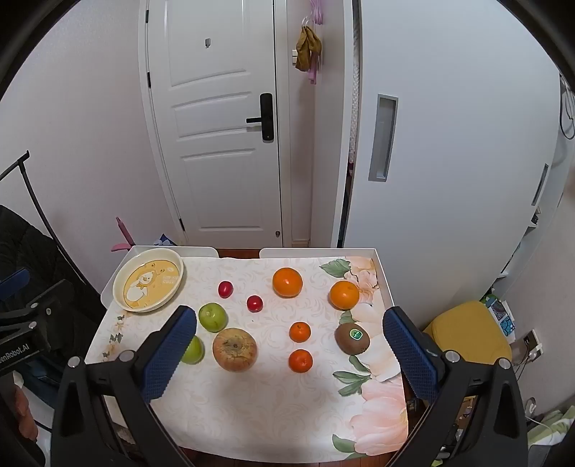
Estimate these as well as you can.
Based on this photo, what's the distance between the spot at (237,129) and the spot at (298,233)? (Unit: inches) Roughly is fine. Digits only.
32

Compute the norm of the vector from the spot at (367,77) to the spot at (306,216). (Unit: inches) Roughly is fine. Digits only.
46

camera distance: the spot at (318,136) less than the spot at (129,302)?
No.

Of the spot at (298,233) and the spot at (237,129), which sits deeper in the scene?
spot at (298,233)

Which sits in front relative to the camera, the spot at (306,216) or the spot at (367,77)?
spot at (367,77)

